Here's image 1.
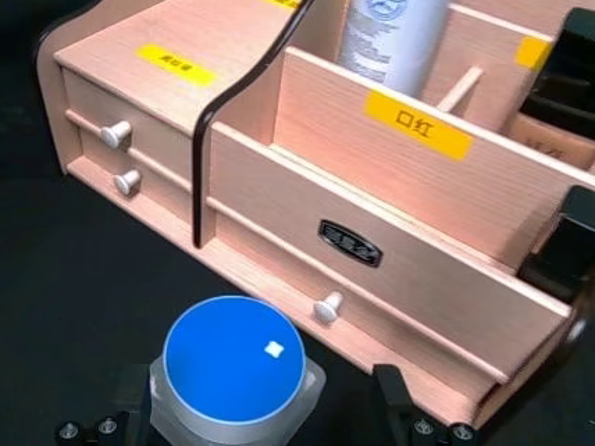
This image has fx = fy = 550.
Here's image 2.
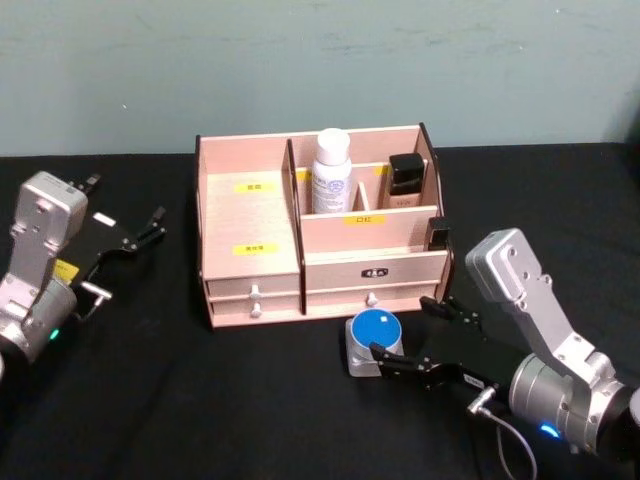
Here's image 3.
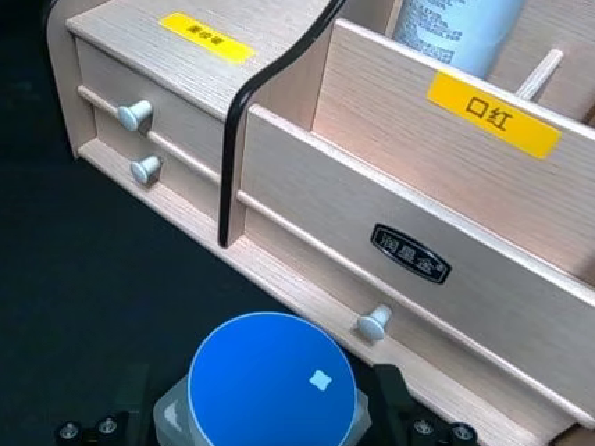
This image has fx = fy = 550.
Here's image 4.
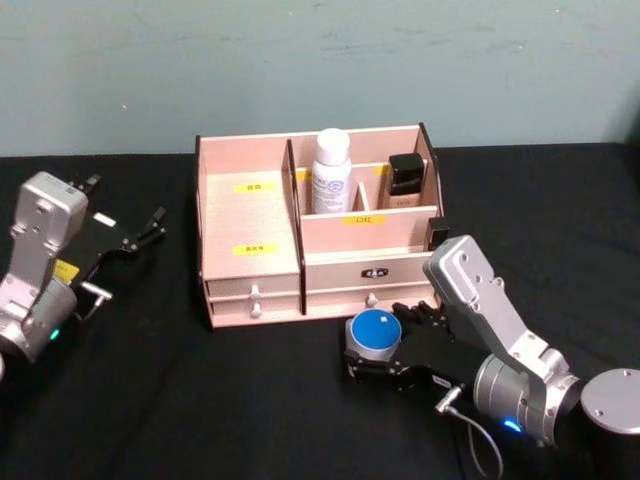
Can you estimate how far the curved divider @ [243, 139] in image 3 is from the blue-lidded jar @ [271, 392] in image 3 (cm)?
9.9 cm
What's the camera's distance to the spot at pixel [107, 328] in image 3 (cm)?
23.5 cm
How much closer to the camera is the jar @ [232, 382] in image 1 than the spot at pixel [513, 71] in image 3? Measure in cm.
6.3 cm
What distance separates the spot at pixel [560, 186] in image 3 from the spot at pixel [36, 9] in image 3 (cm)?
38.1 cm
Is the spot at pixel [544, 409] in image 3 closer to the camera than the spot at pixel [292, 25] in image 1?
yes
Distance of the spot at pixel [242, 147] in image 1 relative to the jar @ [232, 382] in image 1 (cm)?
10.0 cm
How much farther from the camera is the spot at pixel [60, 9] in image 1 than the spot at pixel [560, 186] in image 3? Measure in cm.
26.0 cm
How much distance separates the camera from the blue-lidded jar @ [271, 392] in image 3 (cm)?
17.2 cm
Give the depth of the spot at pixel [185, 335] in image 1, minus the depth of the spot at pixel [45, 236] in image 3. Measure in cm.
-5.2 cm
